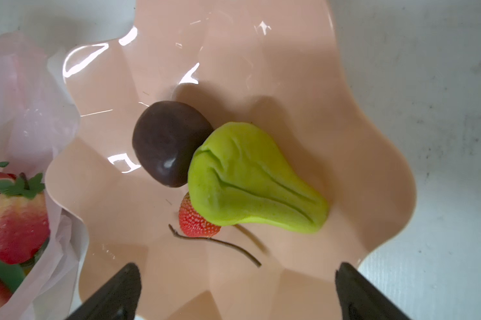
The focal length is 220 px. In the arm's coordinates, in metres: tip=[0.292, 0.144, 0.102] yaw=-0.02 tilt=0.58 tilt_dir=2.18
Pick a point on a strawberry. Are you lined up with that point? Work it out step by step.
Strawberry: at (194, 225)
Spot straight below the gripper: (273, 216)
Offset right in the picture ≈ -0.057 m
Offset up in the picture ≈ -0.005 m
Picture right, in the arm's axes = (cos(yaw), sin(yaw)) = (cos(-0.02), sin(-0.02)) = (1.000, -0.020)
Picture up, in the arm's axes = (-sin(yaw), cos(yaw)) = (0.020, 1.000)
Move = offset right × picture right + offset up × picture up = -0.057 × (1.000, -0.020) + (-0.005) × (0.020, 1.000) = (-0.057, -0.004) m
Goal = tip + move = (0.292, 0.144) + (-0.057, -0.004) = (0.235, 0.140) m
Length of the move = √((-0.057)² + (-0.004)²) = 0.057 m
Lined up (within 0.02 m)? 0.057 ≥ 0.02, so no
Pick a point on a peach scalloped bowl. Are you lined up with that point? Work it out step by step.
Peach scalloped bowl: at (244, 58)
Spot straight below the gripper: (273, 216)
Offset right in the picture ≈ -0.013 m
Offset up in the picture ≈ 0.110 m
Picture right, in the arm's axes = (cos(yaw), sin(yaw)) = (cos(-0.02), sin(-0.02)) = (1.000, -0.020)
Picture up, in the arm's axes = (-sin(yaw), cos(yaw)) = (0.020, 1.000)
Move = offset right × picture right + offset up × picture up = -0.013 × (1.000, -0.020) + 0.110 × (0.020, 1.000) = (-0.011, 0.110) m
Goal = tip + move = (0.292, 0.144) + (-0.011, 0.110) = (0.281, 0.254) m
Length of the move = √((-0.011)² + 0.110²) = 0.111 m
Lined up (within 0.02 m)? 0.111 ≥ 0.02, so no
